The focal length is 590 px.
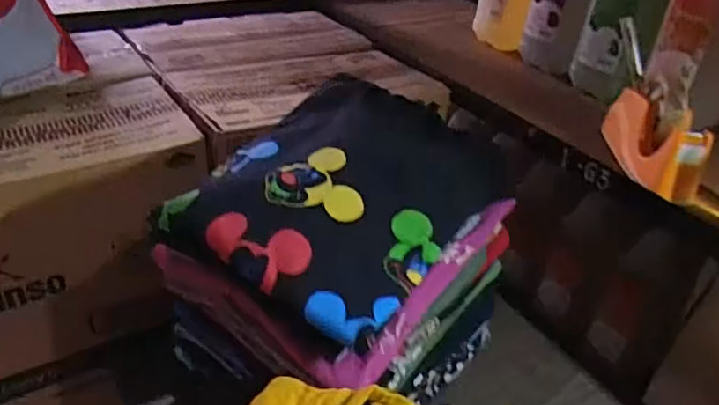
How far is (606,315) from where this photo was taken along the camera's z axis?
106.8 cm

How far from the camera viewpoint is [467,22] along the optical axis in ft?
3.901

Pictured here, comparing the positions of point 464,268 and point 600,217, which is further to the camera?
point 600,217

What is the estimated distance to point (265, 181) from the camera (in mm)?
554

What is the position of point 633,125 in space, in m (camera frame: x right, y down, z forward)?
(0.361, -0.102, 0.780)

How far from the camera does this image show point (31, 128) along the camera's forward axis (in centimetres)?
73.7

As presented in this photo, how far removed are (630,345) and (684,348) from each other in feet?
0.625

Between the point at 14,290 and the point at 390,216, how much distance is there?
1.577ft

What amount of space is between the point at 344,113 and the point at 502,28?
0.596 meters

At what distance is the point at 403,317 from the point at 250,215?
164 millimetres

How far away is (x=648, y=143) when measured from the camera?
75.5cm

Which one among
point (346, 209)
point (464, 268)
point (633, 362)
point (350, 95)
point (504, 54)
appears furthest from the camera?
point (504, 54)

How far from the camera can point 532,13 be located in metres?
1.025

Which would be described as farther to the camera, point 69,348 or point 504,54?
point 504,54

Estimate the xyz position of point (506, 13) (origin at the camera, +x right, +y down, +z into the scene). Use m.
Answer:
(0.278, -0.359, 1.123)

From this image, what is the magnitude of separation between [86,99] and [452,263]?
21.49 inches

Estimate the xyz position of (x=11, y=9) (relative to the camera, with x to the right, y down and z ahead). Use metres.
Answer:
(-0.422, -0.235, 0.719)

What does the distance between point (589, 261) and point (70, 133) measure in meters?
0.877

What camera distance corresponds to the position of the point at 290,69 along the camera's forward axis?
939 millimetres

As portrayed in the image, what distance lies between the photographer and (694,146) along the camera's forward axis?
0.682 meters

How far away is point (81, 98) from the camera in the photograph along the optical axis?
0.801 m

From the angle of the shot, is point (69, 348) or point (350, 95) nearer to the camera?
point (350, 95)

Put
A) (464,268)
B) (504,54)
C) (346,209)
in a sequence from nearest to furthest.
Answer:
(346,209) → (464,268) → (504,54)
